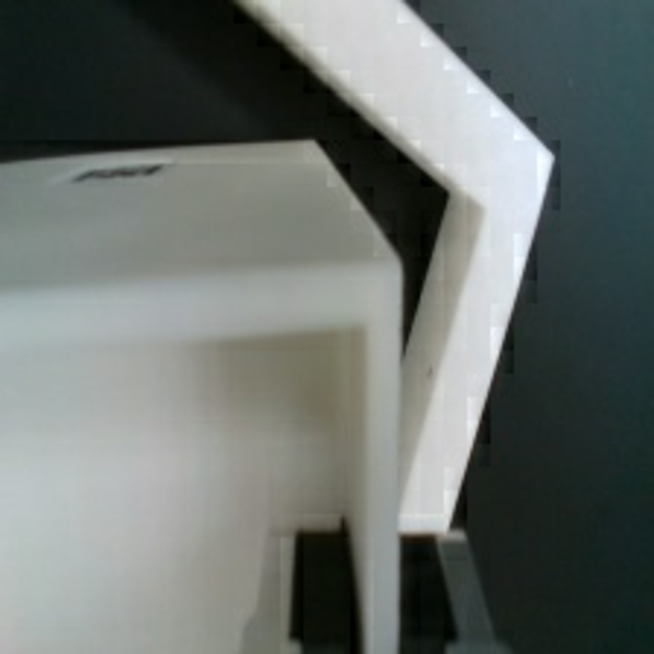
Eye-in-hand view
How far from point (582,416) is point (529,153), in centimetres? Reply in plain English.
The segment joining point (529,153) and point (582,416) has a length of 9.5 centimetres.
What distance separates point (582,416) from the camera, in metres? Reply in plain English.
Relative to the camera, point (582,416) sits at a depth of 0.218 metres.
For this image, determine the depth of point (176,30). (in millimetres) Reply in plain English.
Seen from the camera, point (176,30) lies at a depth of 162 millimetres.
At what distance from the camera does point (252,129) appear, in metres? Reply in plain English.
Point (252,129) is at a depth of 0.171 metres.
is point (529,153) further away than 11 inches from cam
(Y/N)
N.
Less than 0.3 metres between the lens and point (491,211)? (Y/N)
Y.
